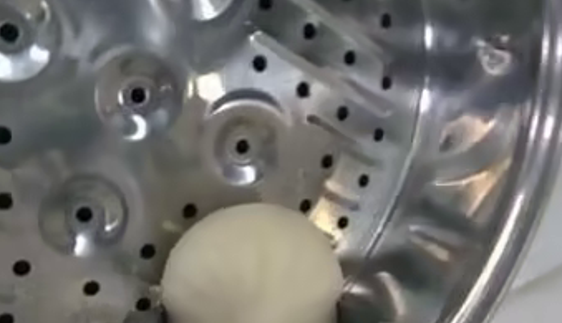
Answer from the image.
(1) Which one is farther, camera-wise: pixel (390, 91) or pixel (213, 111)?
Solution: Pixel (390, 91) is deeper.
(2) Tell me how far into the scene pixel (368, 255) sits, measured from the camera.
Solution: The camera is 277 millimeters from pixel (368, 255).
(3) Pixel (68, 171) is how far from the camera?
Solution: Roughly 205 millimeters.
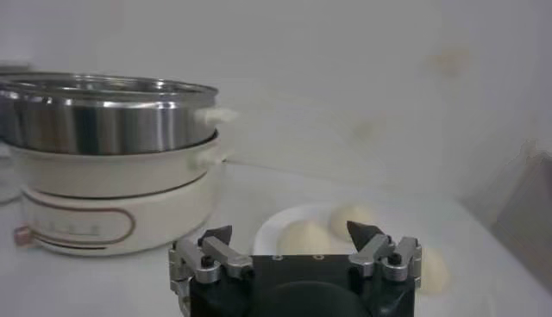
(4) Which one is farther, camera-wise: pixel (301, 54) or pixel (26, 272)?
Solution: Pixel (301, 54) is deeper.
(5) Tell me how far into the scene pixel (94, 51) sits, measured from the camera.
Solution: The camera is 791 millimeters from pixel (94, 51).
(6) Pixel (260, 222) is how far from the camera?
Solution: Roughly 494 millimeters.
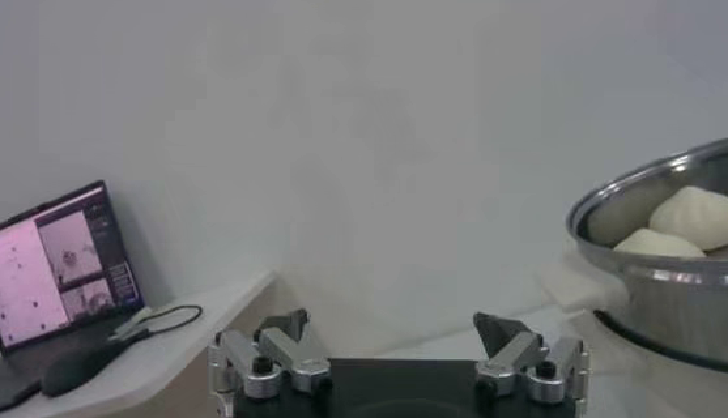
(7) Which one is farther, camera-wise: pixel (664, 55) or pixel (101, 157)?
Solution: Pixel (101, 157) is deeper.
(8) Tell me how far into the scene pixel (712, 337) sits, measured from the camera.
Solution: The camera is 245 millimeters from pixel (712, 337).
(9) Pixel (413, 176) is how far from the camera?
Solution: Roughly 698 millimeters.
